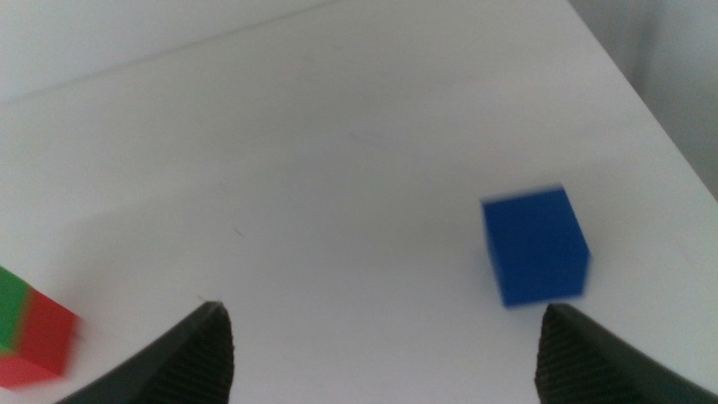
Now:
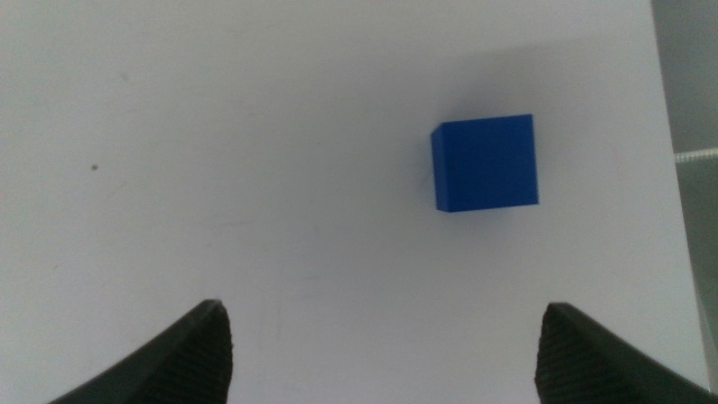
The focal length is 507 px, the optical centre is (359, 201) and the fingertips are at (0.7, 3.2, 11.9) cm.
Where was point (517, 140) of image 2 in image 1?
[556, 209]
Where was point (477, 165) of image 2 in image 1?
[522, 232]
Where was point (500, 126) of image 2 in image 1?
[537, 202]
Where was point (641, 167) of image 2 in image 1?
[706, 254]
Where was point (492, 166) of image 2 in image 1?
[536, 231]
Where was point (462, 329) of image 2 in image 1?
out of view
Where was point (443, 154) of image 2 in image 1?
[490, 230]
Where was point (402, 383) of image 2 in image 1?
out of view
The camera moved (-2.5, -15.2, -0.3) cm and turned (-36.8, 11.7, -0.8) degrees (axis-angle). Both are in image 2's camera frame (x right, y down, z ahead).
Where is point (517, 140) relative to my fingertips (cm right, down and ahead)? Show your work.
Same point in image 1: (556, 209)
Lens distortion: small
Corrected for the turn = (556, 209) rotated by (36.8, -11.7, 0.8) degrees = (473, -152)
Shift in y = -152 - 140 = -292 px
Pixels from centre = -152 - 201 = -353 px
Depth = (focal length × move down - pixels from centre × move ahead) / shift = (507 × (-15.2) - (-353) × (-0.3)) / (-292) = (-7706.4 - 105.9) / (-292) = -7812.3 / (-292) = 26.8 cm
Right of the camera = (x - centre x) × depth / focal length = (517 - 359) × 26.8 / 507 = 8.4 cm
Down from the camera = (y - centre y) × depth / focal length = (140 - 201) × 26.8 / 507 = -3.2 cm
From the fingertips = (right, down, depth) - fingertips = (8.4, -3.2, 26.8) - (0.7, 3.2, 11.9) = (7.7, -6.4, 14.9) cm
Between the fingers? no
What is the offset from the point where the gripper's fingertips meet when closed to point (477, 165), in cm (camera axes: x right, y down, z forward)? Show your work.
Same point in image 1: (522, 232)
Lens distortion: small
Corrected for the turn = (522, 232) rotated by (36.8, -11.7, 0.8) degrees = (431, -124)
Shift in y = -124 - 165 = -289 px
Pixels from centre = -124 - 201 = -325 px
Depth = (focal length × move down - pixels from centre × move ahead) / shift = (507 × (-15.2) - (-325) × (-0.3)) / (-289) = (-7706.4 - 97.5) / (-289) = -7803.9 / (-289) = 27.0 cm
Right of the camera = (x - centre x) × depth / focal length = (477 - 359) × 27.0 / 507 = 6.3 cm
Down from the camera = (y - centre y) × depth / focal length = (165 - 201) × 27.0 / 507 = -1.9 cm
From the fingertips = (right, down, depth) - fingertips = (6.3, -1.9, 27.0) - (0.7, 3.2, 11.9) = (5.6, -5.1, 15.1) cm
Between the fingers? no
